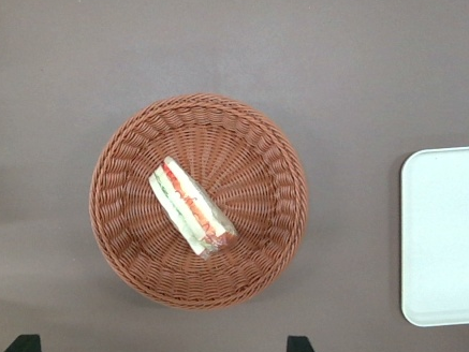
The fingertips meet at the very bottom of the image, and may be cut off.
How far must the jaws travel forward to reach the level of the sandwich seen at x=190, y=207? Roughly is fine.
36 centimeters ahead.
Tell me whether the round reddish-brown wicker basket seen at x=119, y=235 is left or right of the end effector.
Left.
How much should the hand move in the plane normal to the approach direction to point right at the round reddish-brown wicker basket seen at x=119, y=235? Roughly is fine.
The gripper should go 10 centimeters to the left and 6 centimeters down.
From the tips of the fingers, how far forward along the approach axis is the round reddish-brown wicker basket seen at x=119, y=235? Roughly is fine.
Approx. 43 centimeters.
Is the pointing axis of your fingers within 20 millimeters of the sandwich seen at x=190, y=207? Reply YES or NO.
YES
